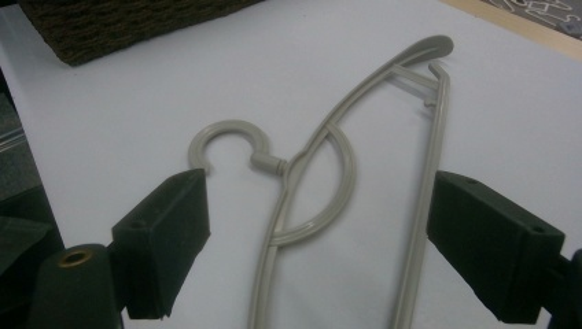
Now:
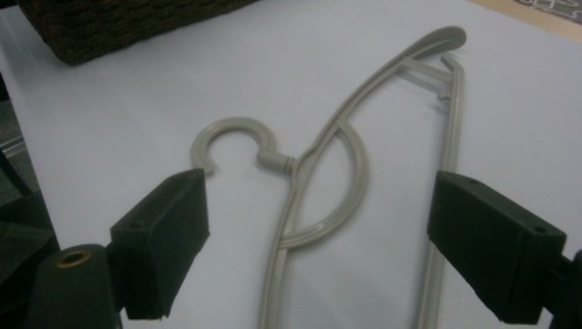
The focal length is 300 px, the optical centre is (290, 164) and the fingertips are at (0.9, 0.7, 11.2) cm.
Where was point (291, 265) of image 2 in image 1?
[281, 262]
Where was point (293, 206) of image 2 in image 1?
[283, 206]
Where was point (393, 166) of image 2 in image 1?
[379, 169]
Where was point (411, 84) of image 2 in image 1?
[399, 90]
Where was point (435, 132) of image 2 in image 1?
[420, 137]
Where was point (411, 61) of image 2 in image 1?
[400, 67]
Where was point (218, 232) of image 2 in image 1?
[213, 230]
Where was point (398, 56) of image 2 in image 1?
[388, 63]
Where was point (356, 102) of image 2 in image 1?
[346, 107]
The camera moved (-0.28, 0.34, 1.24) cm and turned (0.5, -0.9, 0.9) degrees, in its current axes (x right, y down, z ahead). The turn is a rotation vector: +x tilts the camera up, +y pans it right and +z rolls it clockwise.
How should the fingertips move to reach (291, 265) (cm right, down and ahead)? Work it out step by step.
Same point in image 1: (281, 262)
Lens distortion: small
Without the rotation = (281, 262) rotated by (-0.5, 0.9, -0.9) degrees = (287, 265)
Shift in x = 287 − 291 = -4 px, too small to triangulate
Estimated depth ≈ 18.3 cm
Right of the camera = (x − centre x) × depth / focal length = (291 − 290) × 18.3 / 300 = 0.1 cm
Down from the camera = (y − centre y) × depth / focal length = (265 − 164) × 18.3 / 300 = 6.2 cm
Offset = (right, down, depth) − fingertips = (0.1, 6.2, 18.3) − (0.9, 0.7, 11.2) = (-0.8, 5.5, 7.1) cm
If I closed now, would that point be between the fingertips? no
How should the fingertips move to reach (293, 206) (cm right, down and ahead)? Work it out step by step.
Same point in image 1: (283, 206)
Lens distortion: small
Without the rotation = (283, 206) rotated by (-0.5, 0.9, -0.9) degrees = (288, 209)
Shift in x = 288 − 293 = -5 px, too small to triangulate
Estimated depth ≈ 20.6 cm
Right of the camera = (x − centre x) × depth / focal length = (293 − 290) × 20.6 / 300 = 0.2 cm
Down from the camera = (y − centre y) × depth / focal length = (206 − 164) × 20.6 / 300 = 2.9 cm
Offset = (right, down, depth) − fingertips = (0.2, 2.9, 20.6) − (0.9, 0.7, 11.2) = (-0.7, 2.2, 9.4) cm
If I closed now, would that point be between the fingertips? no
